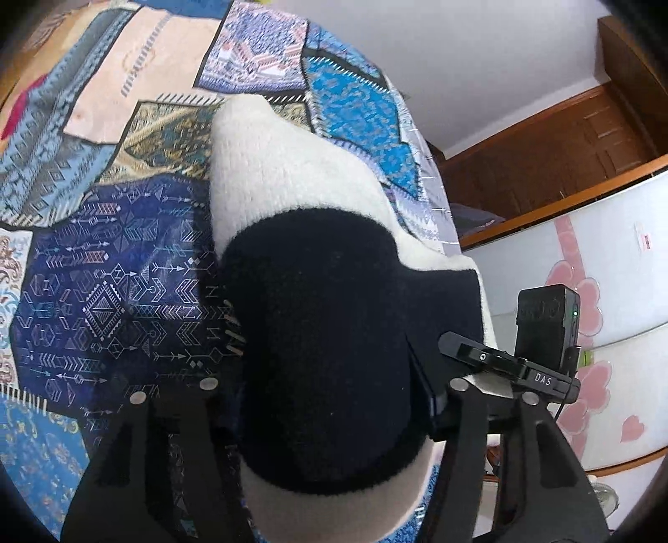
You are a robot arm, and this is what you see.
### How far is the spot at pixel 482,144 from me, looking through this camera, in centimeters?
Approx. 175.5 cm

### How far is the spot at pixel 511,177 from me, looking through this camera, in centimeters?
Approx. 156.8 cm

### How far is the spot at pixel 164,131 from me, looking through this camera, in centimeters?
Approx. 21.9 cm

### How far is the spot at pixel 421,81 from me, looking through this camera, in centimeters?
Approx. 125.8 cm

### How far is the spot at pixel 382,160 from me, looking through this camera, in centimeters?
Approx. 39.9 cm

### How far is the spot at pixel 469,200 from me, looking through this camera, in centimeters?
Approx. 187.1 cm

